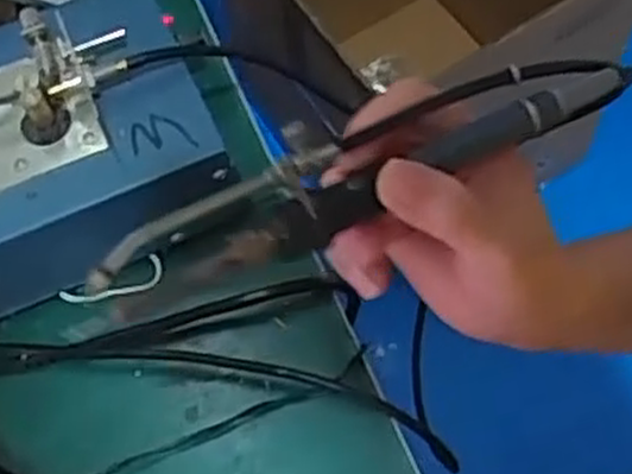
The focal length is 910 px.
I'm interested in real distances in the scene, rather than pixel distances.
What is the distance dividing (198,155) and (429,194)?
0.129 metres

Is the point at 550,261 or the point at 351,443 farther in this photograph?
the point at 351,443

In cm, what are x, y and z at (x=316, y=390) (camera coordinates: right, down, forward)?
(0.0, 6.8, 41.3)

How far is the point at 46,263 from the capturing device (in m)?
0.407

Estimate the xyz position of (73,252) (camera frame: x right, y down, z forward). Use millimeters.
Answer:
(-109, 7, 409)

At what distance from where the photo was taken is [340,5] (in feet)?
4.669

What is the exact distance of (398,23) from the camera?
1444 mm

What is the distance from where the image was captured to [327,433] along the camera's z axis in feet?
1.341

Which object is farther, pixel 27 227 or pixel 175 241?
pixel 175 241

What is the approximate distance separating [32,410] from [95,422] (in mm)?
30

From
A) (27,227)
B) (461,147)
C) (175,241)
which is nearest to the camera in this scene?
(461,147)

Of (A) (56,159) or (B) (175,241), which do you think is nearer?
(A) (56,159)

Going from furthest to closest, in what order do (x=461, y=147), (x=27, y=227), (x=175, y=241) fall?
(x=175, y=241)
(x=27, y=227)
(x=461, y=147)

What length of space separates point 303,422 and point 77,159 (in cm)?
15.2

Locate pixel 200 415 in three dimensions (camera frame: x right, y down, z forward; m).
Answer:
(-0.052, 0.080, 0.413)

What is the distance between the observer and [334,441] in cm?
40.7

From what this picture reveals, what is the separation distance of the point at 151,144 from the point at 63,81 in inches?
1.79

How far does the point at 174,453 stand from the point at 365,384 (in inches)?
3.53

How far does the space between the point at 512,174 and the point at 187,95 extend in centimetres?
15.0

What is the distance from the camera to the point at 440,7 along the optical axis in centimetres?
144.8

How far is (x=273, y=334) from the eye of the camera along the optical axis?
1.409ft

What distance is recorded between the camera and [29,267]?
0.405 m

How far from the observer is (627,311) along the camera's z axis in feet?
1.246
